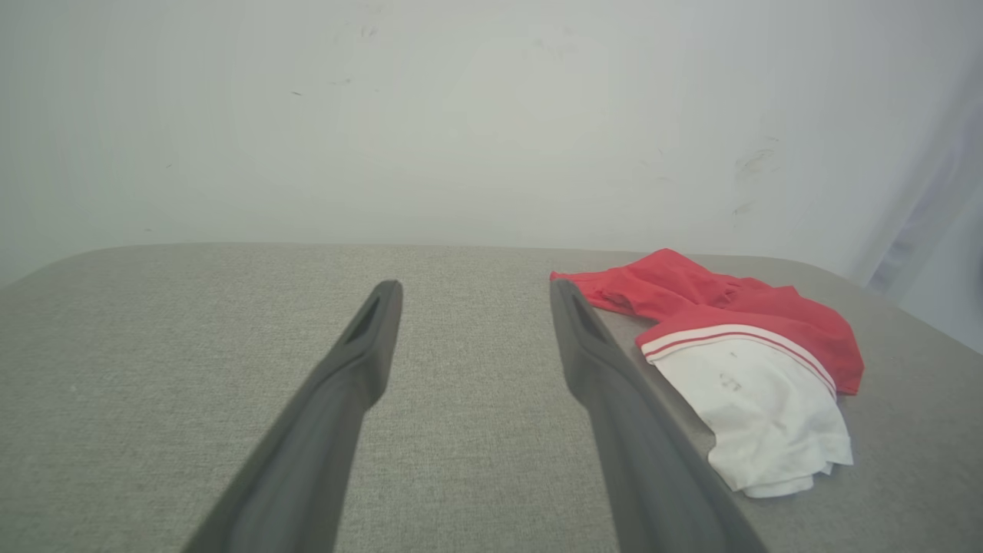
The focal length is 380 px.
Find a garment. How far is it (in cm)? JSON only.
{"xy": [749, 346], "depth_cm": 25.8}
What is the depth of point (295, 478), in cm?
5.7
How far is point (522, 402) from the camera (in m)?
0.26
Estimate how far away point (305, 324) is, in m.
0.31
